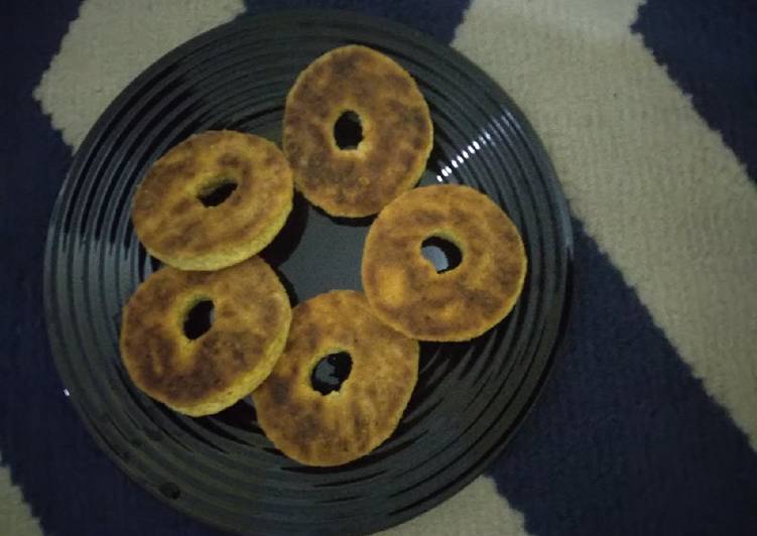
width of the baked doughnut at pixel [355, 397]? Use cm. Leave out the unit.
6.9

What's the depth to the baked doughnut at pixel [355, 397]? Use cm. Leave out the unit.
52.2

